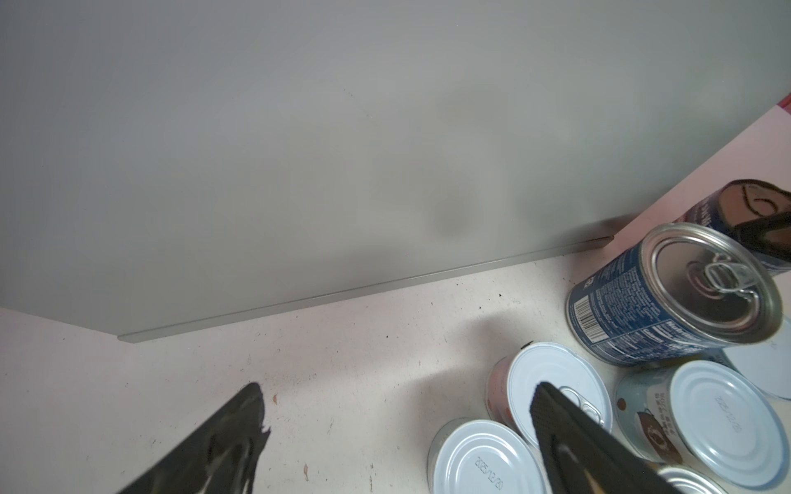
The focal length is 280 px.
In this image, the pink-labelled can at x=542, y=362 sits on the gripper's right.
The estimated depth of the pink-labelled can at x=542, y=362 from the camera is 217 mm.
